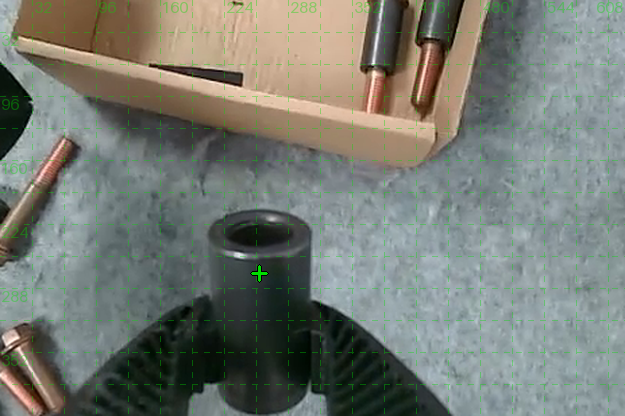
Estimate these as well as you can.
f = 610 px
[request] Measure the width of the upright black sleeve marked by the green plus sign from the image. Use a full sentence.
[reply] Width-wise, the upright black sleeve marked by the green plus sign comes in at 2.0 cm.
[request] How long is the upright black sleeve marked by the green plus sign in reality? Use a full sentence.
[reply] The longest measurement of the upright black sleeve marked by the green plus sign is around 4.4 cm.
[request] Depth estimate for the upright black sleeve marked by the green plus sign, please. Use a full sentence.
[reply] From the lens, the upright black sleeve marked by the green plus sign is about 11.8 cm away.
